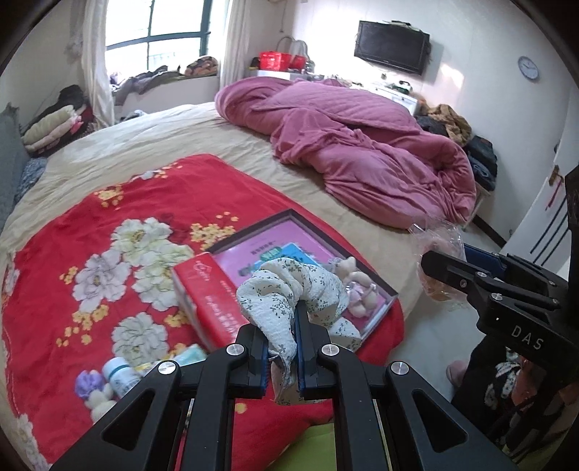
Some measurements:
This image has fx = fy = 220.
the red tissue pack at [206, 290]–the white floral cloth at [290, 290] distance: 21.2 centimetres
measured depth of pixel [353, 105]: 76.7 centimetres
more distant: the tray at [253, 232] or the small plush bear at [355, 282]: The tray
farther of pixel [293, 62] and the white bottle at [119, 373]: Pixel [293, 62]
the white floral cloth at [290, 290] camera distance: 10.6 centimetres
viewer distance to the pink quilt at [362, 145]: 59.1 centimetres
